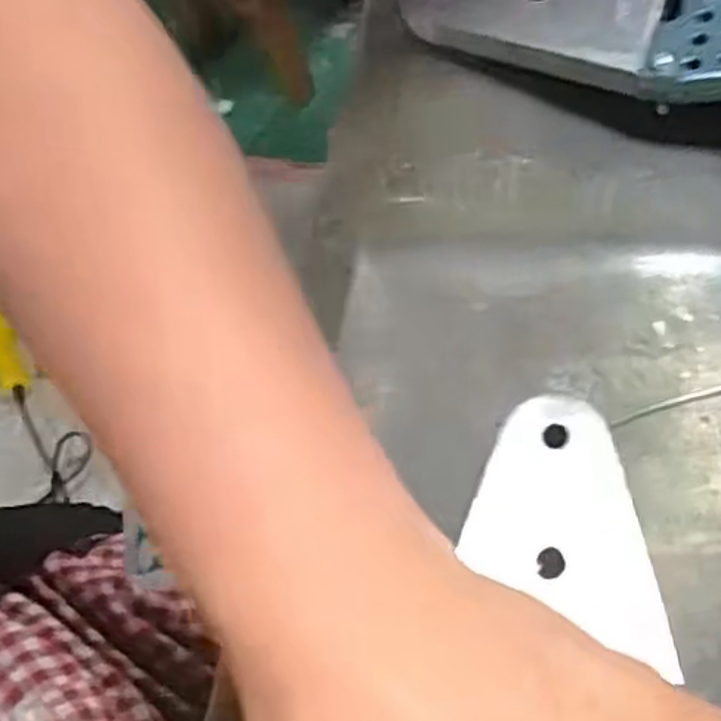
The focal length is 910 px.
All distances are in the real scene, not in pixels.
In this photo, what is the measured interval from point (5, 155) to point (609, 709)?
0.577ft

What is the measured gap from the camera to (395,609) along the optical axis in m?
0.179

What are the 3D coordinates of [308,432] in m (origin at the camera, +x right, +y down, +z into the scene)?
(-0.010, 0.015, 0.190)

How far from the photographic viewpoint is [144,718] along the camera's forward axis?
1.120 feet

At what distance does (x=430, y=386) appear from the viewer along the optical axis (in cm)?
26.3

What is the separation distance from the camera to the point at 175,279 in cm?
20.2

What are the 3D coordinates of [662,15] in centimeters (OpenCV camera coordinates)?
(9.8, -11.0, 28.7)

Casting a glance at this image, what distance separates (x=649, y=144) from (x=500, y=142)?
0.161 ft

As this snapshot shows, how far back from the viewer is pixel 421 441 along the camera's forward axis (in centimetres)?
25.4

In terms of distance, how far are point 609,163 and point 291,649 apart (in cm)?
19.2

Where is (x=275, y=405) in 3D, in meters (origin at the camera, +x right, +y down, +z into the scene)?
(-0.016, 0.009, 0.188)

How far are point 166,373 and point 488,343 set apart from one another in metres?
0.106

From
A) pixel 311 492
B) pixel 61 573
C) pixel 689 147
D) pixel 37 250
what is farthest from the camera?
pixel 61 573

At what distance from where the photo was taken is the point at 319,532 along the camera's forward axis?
0.182m

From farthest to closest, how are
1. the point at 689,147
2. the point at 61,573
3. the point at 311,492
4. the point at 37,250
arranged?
the point at 61,573 > the point at 689,147 > the point at 37,250 > the point at 311,492

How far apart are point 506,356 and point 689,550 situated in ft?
0.247

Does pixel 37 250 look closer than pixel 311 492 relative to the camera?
No

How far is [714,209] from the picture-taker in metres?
0.273

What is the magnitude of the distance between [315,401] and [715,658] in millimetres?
121

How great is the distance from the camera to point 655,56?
27.8cm

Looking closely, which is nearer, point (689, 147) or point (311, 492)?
point (311, 492)

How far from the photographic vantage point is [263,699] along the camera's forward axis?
0.571 ft
